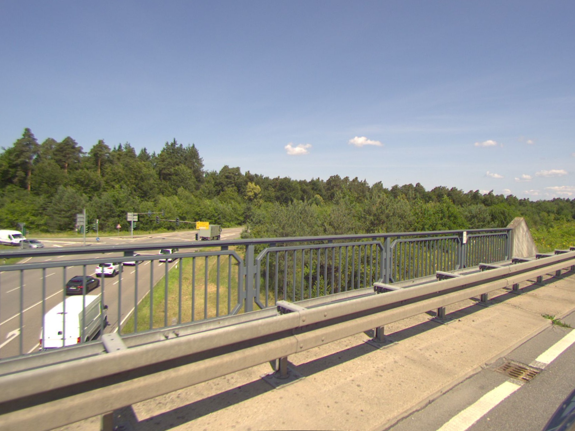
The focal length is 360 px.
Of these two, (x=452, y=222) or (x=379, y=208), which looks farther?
(x=452, y=222)

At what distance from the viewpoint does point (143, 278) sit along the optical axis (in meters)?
41.5

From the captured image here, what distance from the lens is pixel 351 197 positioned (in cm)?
4733

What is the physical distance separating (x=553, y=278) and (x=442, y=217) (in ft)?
160

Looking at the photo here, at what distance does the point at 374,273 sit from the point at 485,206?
186 feet

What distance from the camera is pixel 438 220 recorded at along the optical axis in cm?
4258

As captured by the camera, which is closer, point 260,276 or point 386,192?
point 386,192

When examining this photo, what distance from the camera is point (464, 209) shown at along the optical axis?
6413 centimetres

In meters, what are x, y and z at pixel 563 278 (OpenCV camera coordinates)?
(6.04, 1.32, 7.61)

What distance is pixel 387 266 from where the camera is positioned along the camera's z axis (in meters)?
12.4

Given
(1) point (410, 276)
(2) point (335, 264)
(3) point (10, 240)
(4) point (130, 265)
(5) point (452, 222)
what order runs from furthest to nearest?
(3) point (10, 240) > (5) point (452, 222) > (4) point (130, 265) > (2) point (335, 264) > (1) point (410, 276)

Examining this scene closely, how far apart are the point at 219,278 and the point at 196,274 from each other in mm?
5403

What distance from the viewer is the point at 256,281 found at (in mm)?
42423

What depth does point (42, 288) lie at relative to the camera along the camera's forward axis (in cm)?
3499

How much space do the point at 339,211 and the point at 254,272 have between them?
55.5 ft

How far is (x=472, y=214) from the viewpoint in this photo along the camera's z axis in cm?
6041

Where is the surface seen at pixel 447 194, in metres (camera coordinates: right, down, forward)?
(25.45, -3.17, 55.77)

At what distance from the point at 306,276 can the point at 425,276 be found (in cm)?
3085

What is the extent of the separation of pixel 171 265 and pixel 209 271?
5328 mm

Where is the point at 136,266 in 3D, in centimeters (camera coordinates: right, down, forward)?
(-2014, 653, 4854)

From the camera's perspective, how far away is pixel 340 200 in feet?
143

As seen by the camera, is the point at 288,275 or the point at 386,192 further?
the point at 386,192

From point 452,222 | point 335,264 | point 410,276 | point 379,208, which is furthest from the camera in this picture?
point 452,222
